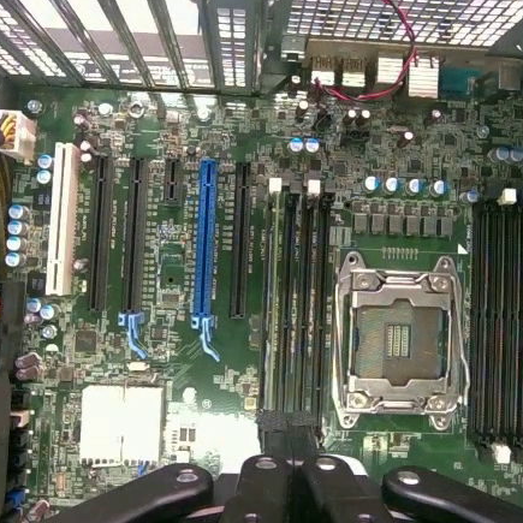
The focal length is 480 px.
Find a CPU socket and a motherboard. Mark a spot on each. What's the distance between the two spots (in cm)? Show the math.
CPU socket: pixel (398, 331), depth ≈ 28.0 cm
Motherboard: pixel (232, 261), depth ≈ 27.9 cm
Gap across the image ≈ 10.6 cm
Depth gap = 28.0 − 27.9 = 0.1 cm
Distance = √(gap across the image² + depth gap²) = √(10.6² + 0.1²) = 10.6 cm
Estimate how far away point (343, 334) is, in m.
0.280
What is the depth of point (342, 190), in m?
0.286
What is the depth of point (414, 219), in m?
0.281
